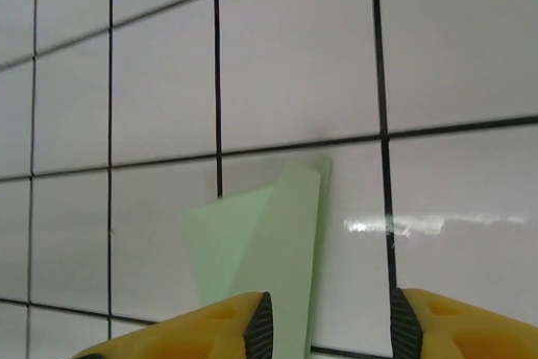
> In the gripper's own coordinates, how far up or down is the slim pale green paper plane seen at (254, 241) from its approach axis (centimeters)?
down: 6.3 cm
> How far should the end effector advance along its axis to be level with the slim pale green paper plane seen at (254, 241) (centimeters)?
10.7 cm
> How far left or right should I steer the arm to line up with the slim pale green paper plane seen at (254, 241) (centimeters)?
left: 3.8 cm
